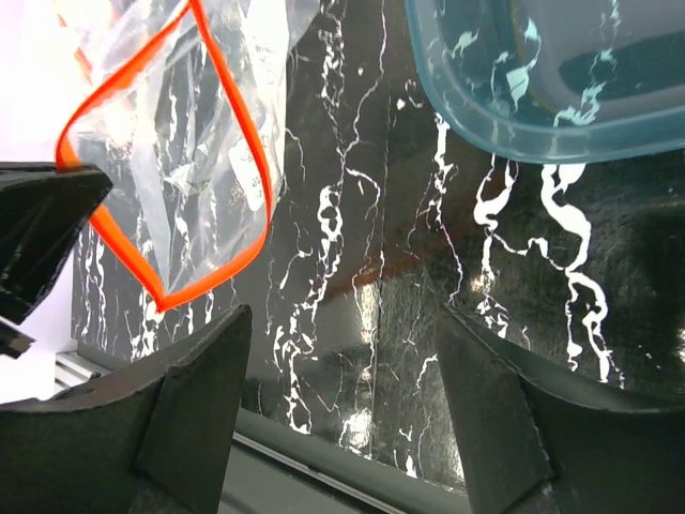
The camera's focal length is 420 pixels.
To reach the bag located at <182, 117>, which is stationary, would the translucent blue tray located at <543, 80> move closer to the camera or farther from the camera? farther
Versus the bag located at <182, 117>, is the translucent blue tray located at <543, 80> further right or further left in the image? right
